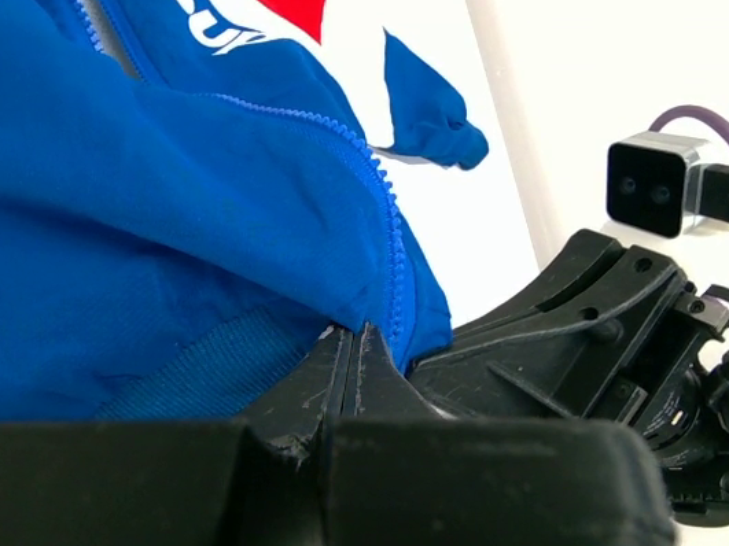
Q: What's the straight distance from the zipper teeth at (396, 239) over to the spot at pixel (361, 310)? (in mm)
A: 24 mm.
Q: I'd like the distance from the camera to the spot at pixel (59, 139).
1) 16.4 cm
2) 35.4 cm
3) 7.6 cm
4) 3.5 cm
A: 1)
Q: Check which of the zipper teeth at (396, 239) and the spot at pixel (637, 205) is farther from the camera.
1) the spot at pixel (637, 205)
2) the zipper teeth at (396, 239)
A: 1)
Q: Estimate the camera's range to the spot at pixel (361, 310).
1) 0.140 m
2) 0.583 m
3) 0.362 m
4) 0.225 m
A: 1)
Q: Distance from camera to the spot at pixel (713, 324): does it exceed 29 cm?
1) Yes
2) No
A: 2)
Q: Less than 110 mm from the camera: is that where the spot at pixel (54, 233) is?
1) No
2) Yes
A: 1)
